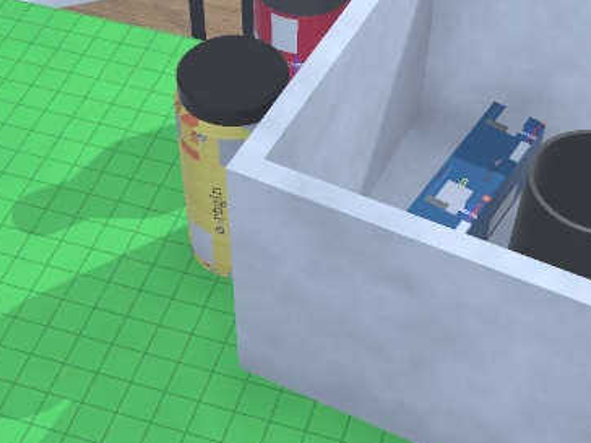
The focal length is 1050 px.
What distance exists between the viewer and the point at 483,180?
642mm

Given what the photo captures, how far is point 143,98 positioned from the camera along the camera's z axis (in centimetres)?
77.0

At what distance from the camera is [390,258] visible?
48.0 centimetres

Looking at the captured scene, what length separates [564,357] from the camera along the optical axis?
1.547ft

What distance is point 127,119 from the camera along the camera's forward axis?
2.479ft

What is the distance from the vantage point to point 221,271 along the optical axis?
65.2 cm
